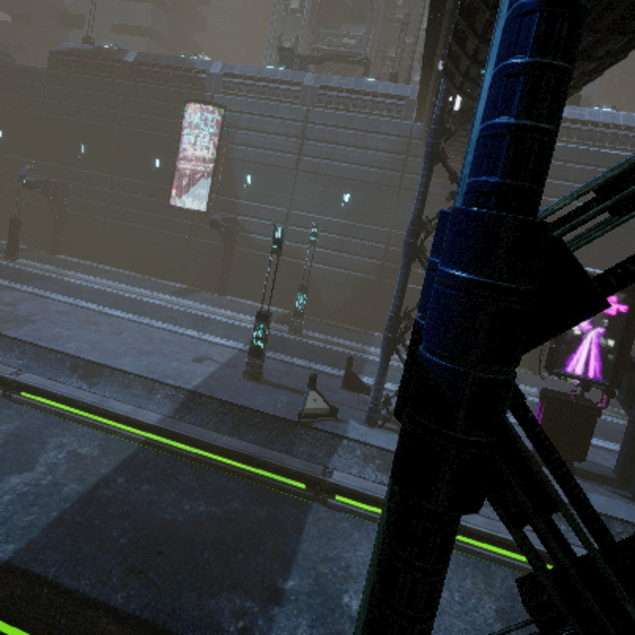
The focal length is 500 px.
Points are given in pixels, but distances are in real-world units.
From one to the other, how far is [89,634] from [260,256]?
23.7m

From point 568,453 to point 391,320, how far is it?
21.7 ft

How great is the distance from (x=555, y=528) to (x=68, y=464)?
43.1 ft

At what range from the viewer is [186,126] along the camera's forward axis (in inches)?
1151

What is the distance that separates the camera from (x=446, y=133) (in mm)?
15719

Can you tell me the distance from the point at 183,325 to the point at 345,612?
48.9ft

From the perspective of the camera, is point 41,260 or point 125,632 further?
point 41,260

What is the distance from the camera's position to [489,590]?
12.5m

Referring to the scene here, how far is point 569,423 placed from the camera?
16562 mm

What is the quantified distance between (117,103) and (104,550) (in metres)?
27.8

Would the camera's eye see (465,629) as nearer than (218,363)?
Yes

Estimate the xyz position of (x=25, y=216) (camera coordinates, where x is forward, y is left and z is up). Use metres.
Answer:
(32.36, 20.18, 6.95)

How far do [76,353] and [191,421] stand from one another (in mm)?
4916

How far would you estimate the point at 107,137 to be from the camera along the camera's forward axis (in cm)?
3035

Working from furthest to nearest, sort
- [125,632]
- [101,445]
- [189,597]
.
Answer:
[101,445] → [189,597] → [125,632]

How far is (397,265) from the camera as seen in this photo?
2900cm

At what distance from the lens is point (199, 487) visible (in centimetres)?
1337

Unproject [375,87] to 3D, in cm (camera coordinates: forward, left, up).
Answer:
(2778, -325, 1314)

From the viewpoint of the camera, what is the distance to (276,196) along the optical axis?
2942 centimetres

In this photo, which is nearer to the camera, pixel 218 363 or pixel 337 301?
pixel 218 363

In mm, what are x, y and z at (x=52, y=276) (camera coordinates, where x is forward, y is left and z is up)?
(26332, 14624, 2271)

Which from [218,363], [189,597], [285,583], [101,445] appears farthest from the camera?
[218,363]

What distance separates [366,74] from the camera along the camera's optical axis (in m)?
30.0
